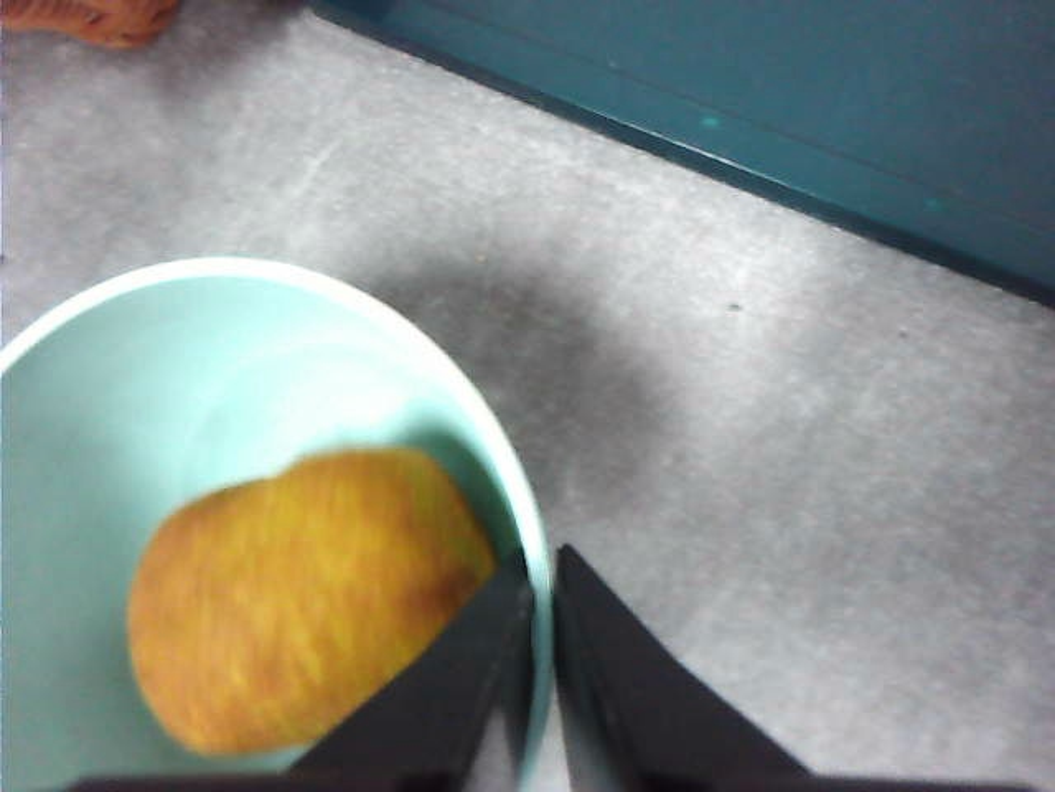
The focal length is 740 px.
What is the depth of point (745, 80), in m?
0.16
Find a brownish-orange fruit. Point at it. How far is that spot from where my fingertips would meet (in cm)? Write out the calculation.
Where the fingertips would meet: at (546, 572), depth: about 12.3 cm
Brownish-orange fruit: at (290, 589), depth: about 11.8 cm
Forward = object depth - fingertip depth = 11.8 - 12.3 = -0.5 cm
Right of the fingertips: about -4.0 cm
Down from the fingertips: about 0.1 cm
Distance = sqrt(forward^2 + right^2 + down^2) = sqrt((-0.5)^2 + (-4.0)^2 + 0.1^2) = 4.0 cm
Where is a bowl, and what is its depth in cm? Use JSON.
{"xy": [182, 380], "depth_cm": 14.6}
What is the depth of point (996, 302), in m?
0.15
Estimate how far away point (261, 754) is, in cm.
15.0
